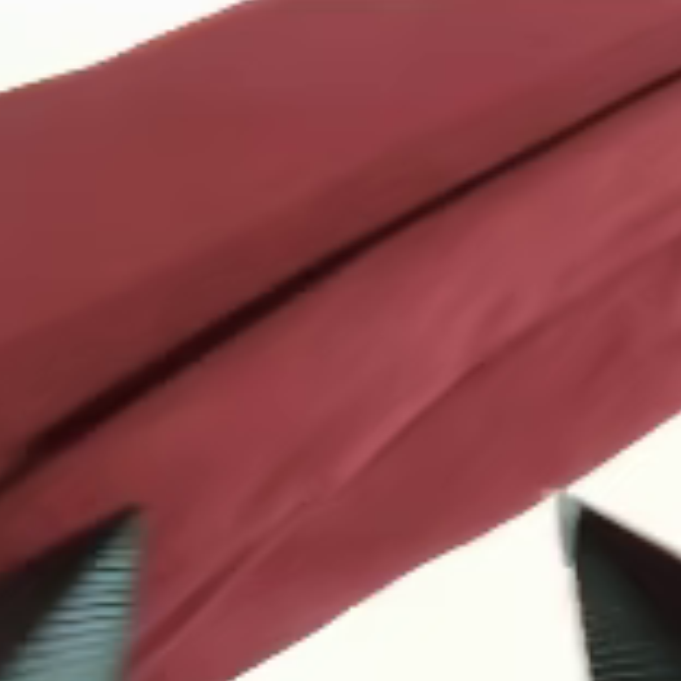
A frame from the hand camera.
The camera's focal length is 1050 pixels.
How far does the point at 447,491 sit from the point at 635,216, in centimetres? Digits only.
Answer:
10.4
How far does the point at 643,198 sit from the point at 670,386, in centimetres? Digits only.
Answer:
7.4
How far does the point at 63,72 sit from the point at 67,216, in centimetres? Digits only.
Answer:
3.1
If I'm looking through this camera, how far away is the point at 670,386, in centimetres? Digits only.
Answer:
36.6
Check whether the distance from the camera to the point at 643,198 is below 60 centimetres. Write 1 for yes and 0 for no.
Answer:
1
